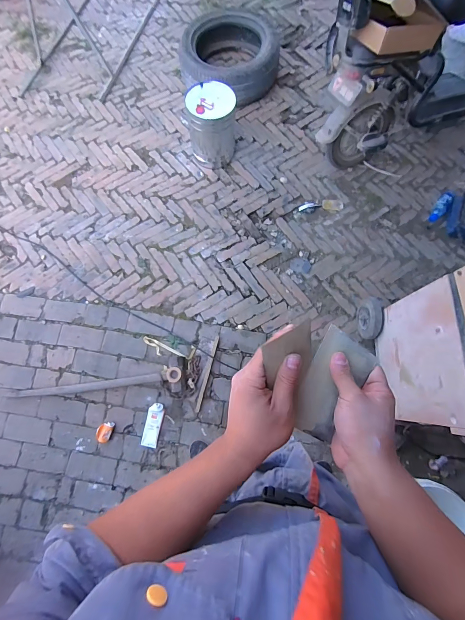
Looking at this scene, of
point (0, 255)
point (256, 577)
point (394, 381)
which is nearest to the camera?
point (256, 577)

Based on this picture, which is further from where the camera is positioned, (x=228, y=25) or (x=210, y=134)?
(x=228, y=25)

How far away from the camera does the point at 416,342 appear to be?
1050mm

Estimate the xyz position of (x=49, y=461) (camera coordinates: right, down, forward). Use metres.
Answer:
(-0.817, 0.676, 1.318)

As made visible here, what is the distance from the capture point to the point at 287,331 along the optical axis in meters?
0.332

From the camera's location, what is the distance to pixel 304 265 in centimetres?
152.6

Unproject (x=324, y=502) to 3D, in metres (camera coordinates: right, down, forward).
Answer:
(0.129, 0.270, 0.414)

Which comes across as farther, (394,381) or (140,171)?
(140,171)

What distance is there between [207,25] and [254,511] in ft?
7.514

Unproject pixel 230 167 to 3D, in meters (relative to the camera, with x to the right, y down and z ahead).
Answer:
(-0.012, -0.797, 1.649)

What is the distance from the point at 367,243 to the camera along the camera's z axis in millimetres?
1564

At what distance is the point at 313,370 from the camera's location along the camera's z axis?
38.2cm

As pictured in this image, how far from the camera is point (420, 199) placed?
164.3 cm

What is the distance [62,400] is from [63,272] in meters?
0.640

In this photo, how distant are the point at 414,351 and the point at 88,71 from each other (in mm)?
2371

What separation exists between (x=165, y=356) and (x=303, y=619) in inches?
50.92

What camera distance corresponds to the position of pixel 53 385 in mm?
1391

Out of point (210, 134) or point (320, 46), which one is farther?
point (320, 46)

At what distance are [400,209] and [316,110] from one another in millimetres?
762

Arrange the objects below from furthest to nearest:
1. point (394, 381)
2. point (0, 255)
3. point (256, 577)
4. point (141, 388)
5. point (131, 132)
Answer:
point (131, 132), point (0, 255), point (141, 388), point (394, 381), point (256, 577)

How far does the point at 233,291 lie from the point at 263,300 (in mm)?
161

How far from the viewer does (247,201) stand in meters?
1.625

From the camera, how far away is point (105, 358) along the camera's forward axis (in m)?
1.426
